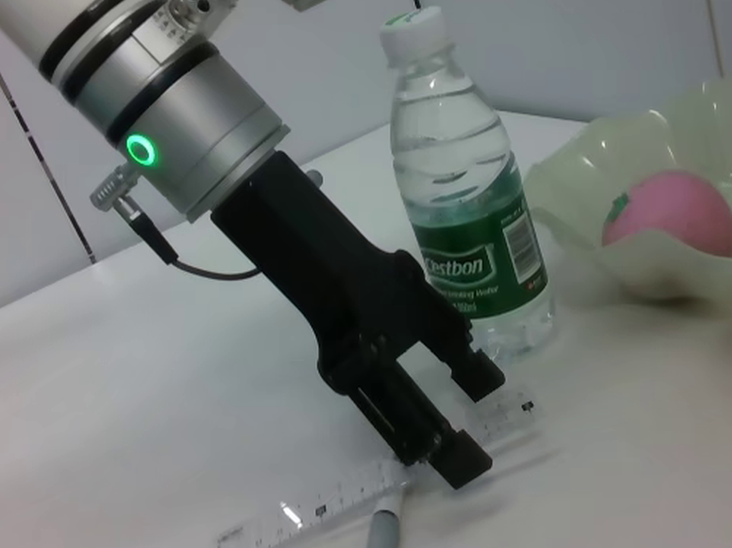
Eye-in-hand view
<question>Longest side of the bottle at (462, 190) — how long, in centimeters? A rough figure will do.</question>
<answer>18</answer>
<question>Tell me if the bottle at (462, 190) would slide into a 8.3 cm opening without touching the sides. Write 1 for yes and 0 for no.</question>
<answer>1</answer>
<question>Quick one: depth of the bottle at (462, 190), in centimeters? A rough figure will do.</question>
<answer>42</answer>
